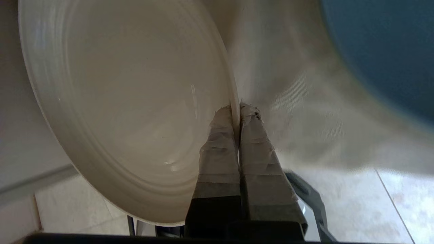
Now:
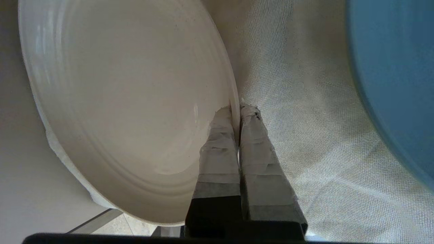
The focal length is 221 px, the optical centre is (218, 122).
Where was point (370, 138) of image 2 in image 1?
[329, 56]
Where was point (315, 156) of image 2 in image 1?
[286, 78]
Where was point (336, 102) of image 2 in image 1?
[306, 27]
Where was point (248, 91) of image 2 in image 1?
[235, 22]
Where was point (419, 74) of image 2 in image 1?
out of view
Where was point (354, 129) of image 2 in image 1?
[318, 49]
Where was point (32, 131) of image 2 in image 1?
[16, 66]
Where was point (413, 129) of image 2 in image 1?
[359, 40]
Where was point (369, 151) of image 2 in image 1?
[327, 67]
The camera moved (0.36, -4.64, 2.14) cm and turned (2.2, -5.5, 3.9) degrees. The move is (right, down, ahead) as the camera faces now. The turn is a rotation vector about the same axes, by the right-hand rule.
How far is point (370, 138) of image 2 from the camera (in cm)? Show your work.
Match in image 1: (329, 56)
Lens distortion: small
With the camera's turn undone = (329, 56) rotated by (-2.2, 5.5, -3.9) degrees = (351, 53)
Disparity in y = 53 - 138 = -85 px
Pixels from centre = 53 - 122 = -69 px
Depth = (focal length * move down - pixels from centre * move ahead) / disparity = (221 * (-4.64) - (-69) * 2.14) / (-85) = (-1025.44 - (-147.66)) / (-85) = -877.78 / (-85) = 10.3 cm
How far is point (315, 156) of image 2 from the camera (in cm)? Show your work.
Match in image 1: (286, 78)
Lens distortion: small
With the camera's turn undone = (286, 78) rotated by (-2.2, 5.5, -3.9) degrees = (306, 80)
Disparity in y = 80 - 156 = -76 px
Pixels from centre = 80 - 122 = -42 px
Depth = (focal length * move down - pixels from centre * move ahead) / disparity = (221 * (-4.64) - (-42) * 2.14) / (-76) = (-1025.44 - (-89.88)) / (-76) = -935.56 / (-76) = 12.3 cm
